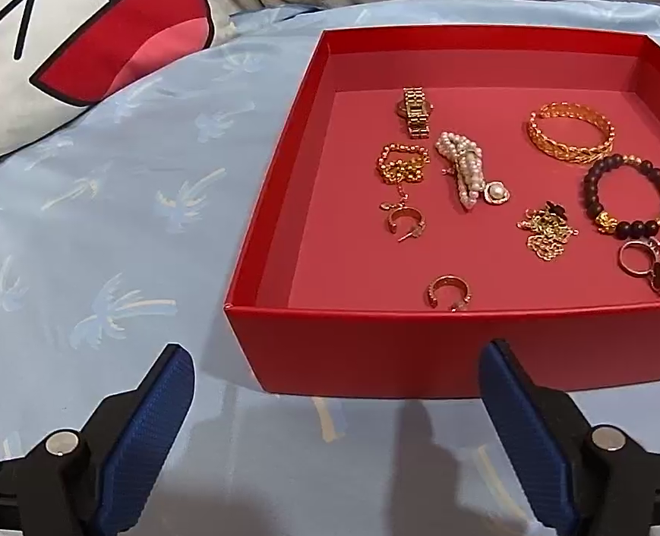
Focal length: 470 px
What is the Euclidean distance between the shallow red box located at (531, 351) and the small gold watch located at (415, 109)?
About 0.192 metres.
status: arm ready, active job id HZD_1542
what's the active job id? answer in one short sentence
the active job id is HZD_1542.
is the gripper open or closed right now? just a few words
it's open
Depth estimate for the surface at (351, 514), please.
About 0.128 metres.
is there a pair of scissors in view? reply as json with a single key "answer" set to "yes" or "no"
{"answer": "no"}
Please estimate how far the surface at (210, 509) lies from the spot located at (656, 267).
About 0.199 metres.
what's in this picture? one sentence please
a gripper is facing a red box of jewellery, with a watch, bracelets, earrings and pearls in it, sitting on a light blue patterned sheet.
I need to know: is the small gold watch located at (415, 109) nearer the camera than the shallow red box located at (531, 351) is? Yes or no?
No.
